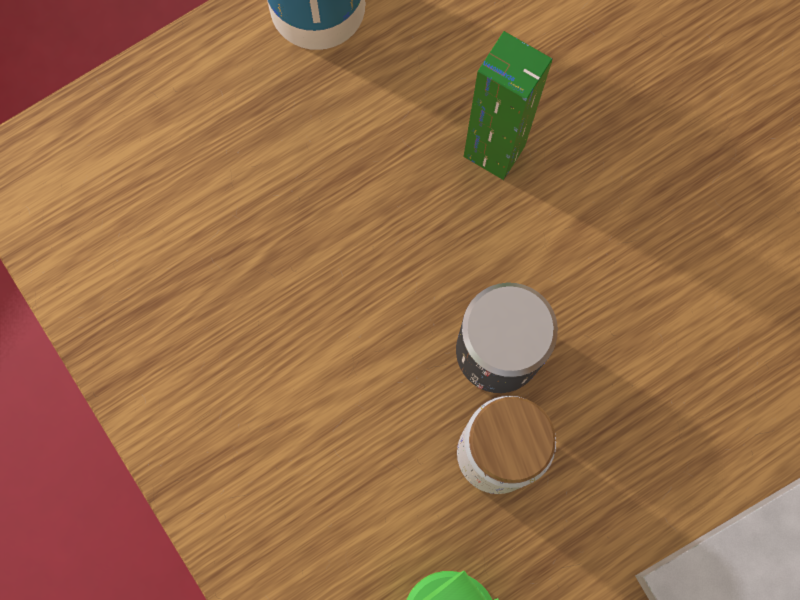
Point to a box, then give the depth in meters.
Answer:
(505, 104), 0.865 meters

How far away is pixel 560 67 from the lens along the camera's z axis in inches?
41.12

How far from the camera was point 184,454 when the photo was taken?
97.3 centimetres

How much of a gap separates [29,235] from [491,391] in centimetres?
42.8

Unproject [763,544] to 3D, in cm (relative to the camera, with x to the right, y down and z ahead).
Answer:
(29.3, 19.7, 92.5)

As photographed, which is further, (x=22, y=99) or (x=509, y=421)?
(x=22, y=99)

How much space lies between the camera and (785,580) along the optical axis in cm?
91.9

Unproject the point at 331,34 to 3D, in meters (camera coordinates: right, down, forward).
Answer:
(-0.061, -0.236, 1.023)

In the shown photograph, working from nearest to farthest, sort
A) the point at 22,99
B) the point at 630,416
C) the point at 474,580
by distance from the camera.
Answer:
the point at 474,580 → the point at 630,416 → the point at 22,99

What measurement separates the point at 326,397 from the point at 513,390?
0.16 m

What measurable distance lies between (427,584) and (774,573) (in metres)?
0.28

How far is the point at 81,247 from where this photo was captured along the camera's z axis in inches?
39.77

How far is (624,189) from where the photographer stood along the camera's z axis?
3.349 ft

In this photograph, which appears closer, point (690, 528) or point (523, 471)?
point (523, 471)

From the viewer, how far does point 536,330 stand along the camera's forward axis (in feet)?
2.90

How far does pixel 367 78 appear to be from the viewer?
1042mm

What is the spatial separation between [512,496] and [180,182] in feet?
1.31

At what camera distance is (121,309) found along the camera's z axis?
1.00 meters
